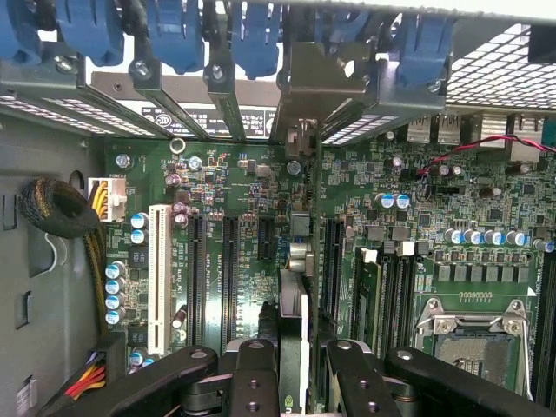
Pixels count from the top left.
the CPU socket near 473,334 depth beyond the spot at pixel 294,36 (meters) = 0.127
measured depth of the green motherboard near 486,218 (meters) = 0.214
est. distance the spot at pixel 161,135 to the green motherboard near 486,218 (meters) = 0.202
